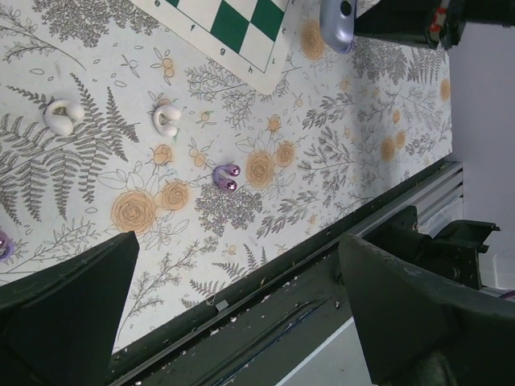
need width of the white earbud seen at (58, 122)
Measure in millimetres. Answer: 21 mm
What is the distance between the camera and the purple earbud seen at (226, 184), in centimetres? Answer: 34.2 cm
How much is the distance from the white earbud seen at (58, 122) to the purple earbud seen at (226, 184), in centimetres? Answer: 15.6 cm
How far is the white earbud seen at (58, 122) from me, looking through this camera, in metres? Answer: 0.247 m
